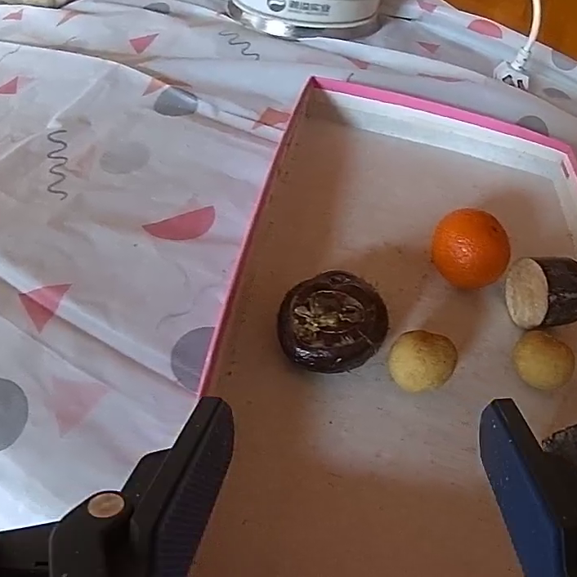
(1) Ignoring left and right, is the pink-edged white tray seen at (356, 521) up or down from the dark round fruit seen at (333, 322) in the picture?
Solution: down
(2) I'm curious, is the dark round fruit seen at (333, 322) wider than 6 centimetres?
Solution: no
